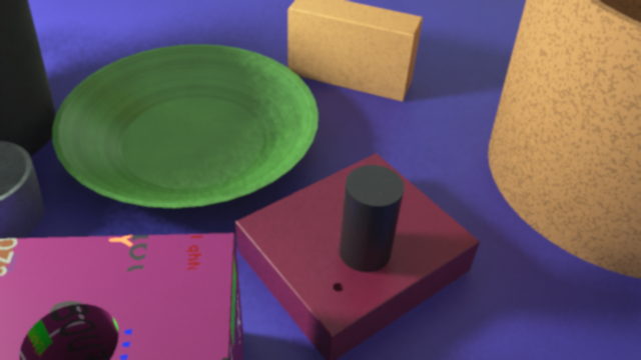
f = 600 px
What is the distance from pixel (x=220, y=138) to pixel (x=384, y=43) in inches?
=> 5 inches
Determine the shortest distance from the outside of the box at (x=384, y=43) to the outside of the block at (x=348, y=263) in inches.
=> 3 inches
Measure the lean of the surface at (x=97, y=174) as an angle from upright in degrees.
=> 53 deg
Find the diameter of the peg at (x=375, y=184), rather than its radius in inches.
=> 1 inch
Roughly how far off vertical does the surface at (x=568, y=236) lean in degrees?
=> 3 deg
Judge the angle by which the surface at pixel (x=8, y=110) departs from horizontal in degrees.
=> 86 deg
